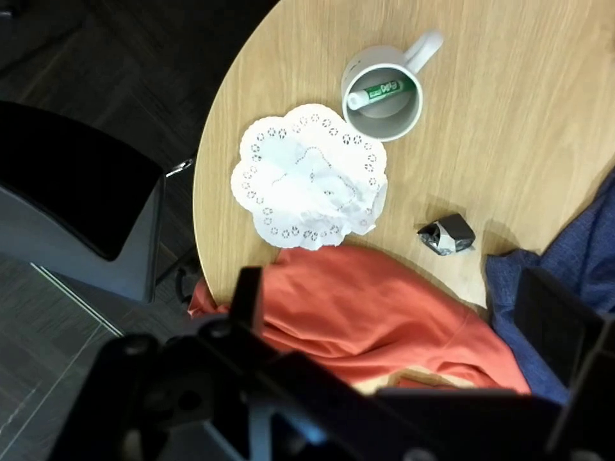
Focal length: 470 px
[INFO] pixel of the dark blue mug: Not in the image
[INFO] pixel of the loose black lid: Not in this picture
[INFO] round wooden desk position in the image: (501,129)
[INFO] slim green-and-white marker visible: Yep
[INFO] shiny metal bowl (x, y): Shiny metal bowl not visible
